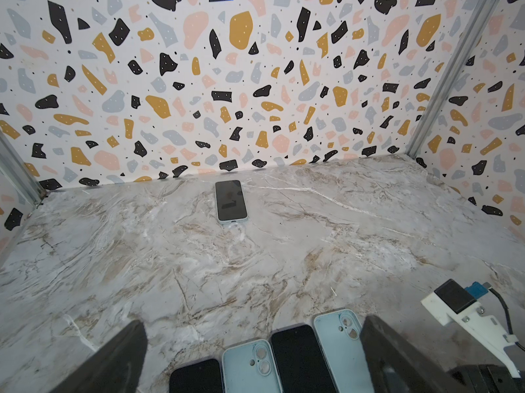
**Would you say the bare black phone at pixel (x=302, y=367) is to the right of my fingertips?**
Yes

**How must the light blue phone case at pixel (x=249, y=369) translate in the camera frame (left/right, up/down, forward/back) to arrive where the bare black phone at pixel (x=302, y=367) is? Round it.**
Right by 8 cm, up by 0 cm, forward by 0 cm

